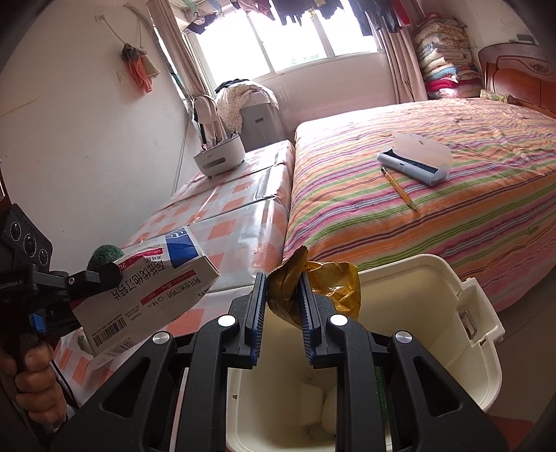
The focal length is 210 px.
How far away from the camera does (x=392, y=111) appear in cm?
89.5

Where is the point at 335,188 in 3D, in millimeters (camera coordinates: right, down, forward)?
(102, -72, 372)

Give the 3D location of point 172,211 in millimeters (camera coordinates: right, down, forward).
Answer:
(-367, -57, 671)

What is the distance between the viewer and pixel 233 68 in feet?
6.875

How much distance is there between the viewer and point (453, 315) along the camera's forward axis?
0.455ft

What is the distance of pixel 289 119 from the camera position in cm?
242.0

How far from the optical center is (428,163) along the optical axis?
0.270m

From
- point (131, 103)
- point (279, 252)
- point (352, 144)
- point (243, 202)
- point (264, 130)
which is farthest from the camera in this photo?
point (264, 130)

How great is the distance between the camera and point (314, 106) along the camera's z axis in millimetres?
2299

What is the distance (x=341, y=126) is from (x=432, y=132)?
0.465m

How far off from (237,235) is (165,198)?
96.5cm

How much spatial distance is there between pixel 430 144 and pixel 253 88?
2051 mm

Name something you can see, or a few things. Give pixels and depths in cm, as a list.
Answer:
- medicine box (146, 296): 12.6 cm
- pencil (398, 188): 29.2 cm
- lint roller (414, 163): 30.4 cm
- crumpled yellow-brown wrapper (340, 283): 12.8 cm

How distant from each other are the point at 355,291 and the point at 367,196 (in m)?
0.229

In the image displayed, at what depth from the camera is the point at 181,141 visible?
1.348 meters

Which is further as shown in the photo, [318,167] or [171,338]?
[318,167]

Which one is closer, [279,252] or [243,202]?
[279,252]

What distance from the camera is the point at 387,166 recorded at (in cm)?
36.2
